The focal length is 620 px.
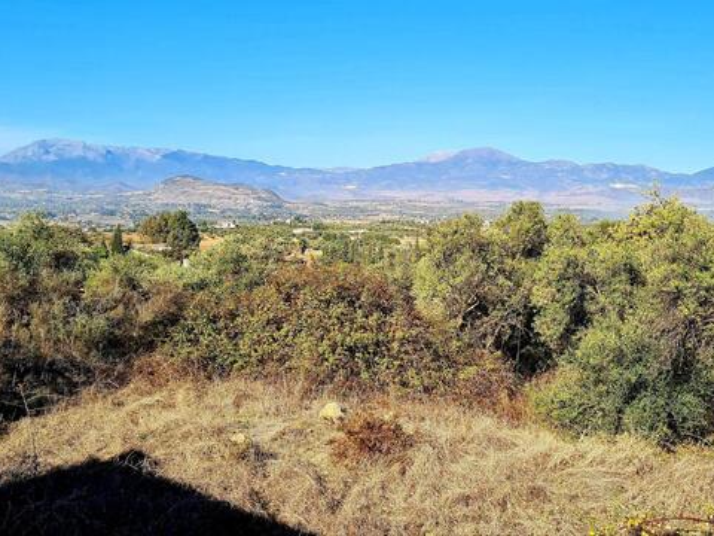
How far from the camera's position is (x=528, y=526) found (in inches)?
224

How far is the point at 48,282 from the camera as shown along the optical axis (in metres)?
11.5

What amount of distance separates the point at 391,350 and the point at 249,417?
3163 millimetres

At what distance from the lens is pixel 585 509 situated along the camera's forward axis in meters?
6.03

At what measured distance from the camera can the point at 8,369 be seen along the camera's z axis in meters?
9.62

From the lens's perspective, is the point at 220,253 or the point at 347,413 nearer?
the point at 347,413

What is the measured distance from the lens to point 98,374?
1014cm

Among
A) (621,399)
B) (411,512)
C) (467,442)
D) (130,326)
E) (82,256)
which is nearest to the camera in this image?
(411,512)

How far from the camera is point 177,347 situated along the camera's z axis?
35.8 feet

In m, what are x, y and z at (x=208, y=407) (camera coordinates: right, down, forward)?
(-2.11, 1.98, 8.92)

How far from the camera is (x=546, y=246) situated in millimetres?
18428

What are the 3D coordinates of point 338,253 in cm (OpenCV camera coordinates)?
(-133, -104, 4528)

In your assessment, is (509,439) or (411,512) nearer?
(411,512)

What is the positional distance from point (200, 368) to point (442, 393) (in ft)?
13.7

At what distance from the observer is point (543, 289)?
52.5 ft

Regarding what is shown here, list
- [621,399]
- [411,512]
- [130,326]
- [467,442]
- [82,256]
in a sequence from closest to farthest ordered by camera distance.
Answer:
[411,512], [467,442], [621,399], [130,326], [82,256]

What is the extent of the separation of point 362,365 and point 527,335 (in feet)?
27.5

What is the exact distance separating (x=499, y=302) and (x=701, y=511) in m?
11.0

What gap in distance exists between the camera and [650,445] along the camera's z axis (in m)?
8.17

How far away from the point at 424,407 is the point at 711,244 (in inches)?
400

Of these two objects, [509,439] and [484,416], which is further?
[484,416]

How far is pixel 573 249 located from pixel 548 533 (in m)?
12.5

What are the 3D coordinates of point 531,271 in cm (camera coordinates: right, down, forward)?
(476, 10, 1686)
